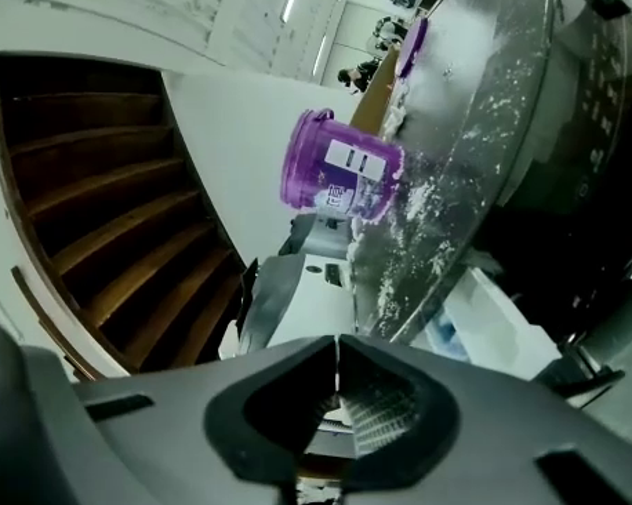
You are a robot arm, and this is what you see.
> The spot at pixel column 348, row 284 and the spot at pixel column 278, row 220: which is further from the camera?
The spot at pixel column 278, row 220.
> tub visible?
Yes.
